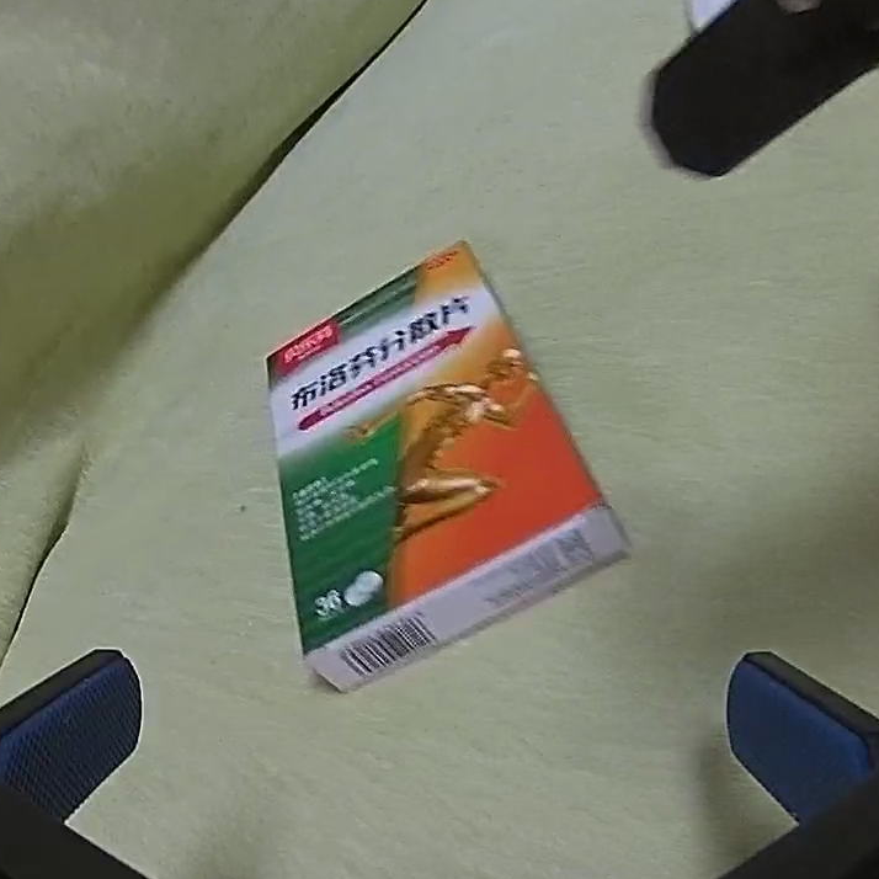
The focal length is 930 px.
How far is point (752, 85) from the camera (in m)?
0.110
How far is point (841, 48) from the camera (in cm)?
10.1
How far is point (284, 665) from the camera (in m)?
0.257
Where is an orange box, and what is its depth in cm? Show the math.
Position in the image: (445, 501)
Opposite edges: (286, 535), (547, 395)
Span in the image = sqrt((547 - 286)**2 + (535 - 395)**2) = 296 px
Physical span ~ 8.4 cm
Distance = focal length * physical span / span in the image = 930 * 8.4 / 296 = 26.4 cm
